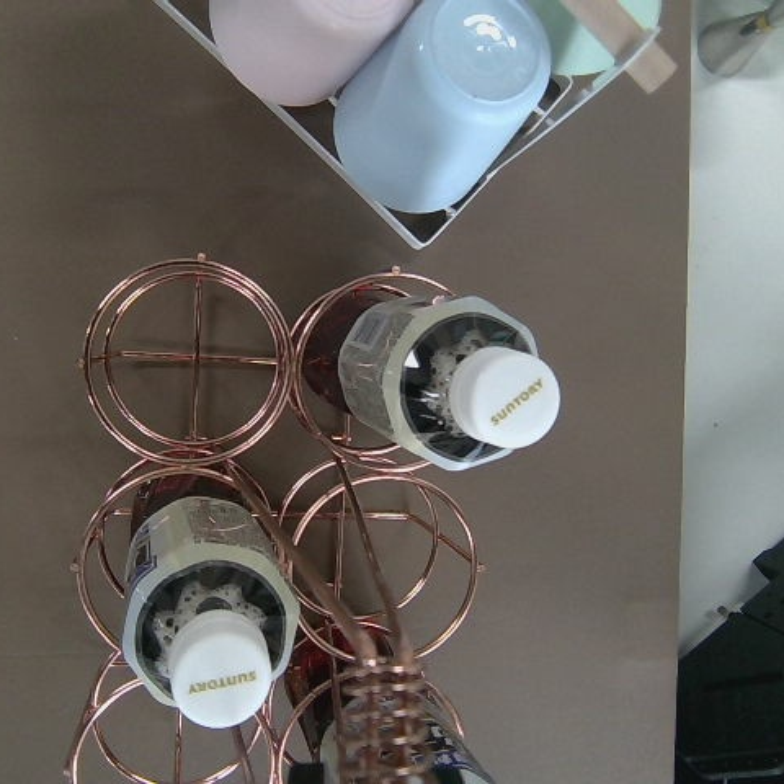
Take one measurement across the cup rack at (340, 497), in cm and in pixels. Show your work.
Physical span ≈ 22.0 cm
Edge pixels: (91, 518), (469, 527)
Apparent span = sqrt((469 - 91)^2 + (527 - 518)^2) = 378 px
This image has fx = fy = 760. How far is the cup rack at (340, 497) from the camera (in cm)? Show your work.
Distance from the camera = focal length * physical span / apparent span = 760 * 22.0 / 378 = 44.2 cm
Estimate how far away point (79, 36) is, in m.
0.418
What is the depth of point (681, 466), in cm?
46.7
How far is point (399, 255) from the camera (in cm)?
44.3
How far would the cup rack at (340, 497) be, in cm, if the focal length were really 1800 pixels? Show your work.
Distance from the camera = focal length * physical span / apparent span = 1800 * 22.0 / 378 = 104.8 cm
